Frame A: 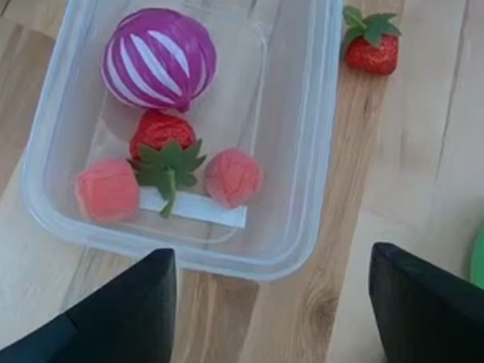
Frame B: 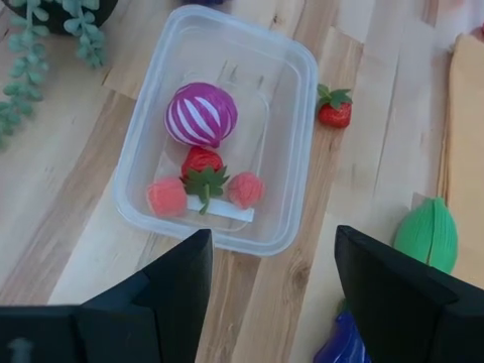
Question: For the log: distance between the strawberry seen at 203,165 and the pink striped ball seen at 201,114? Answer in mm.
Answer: 35 millimetres

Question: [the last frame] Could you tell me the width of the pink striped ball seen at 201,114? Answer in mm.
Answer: 48 millimetres

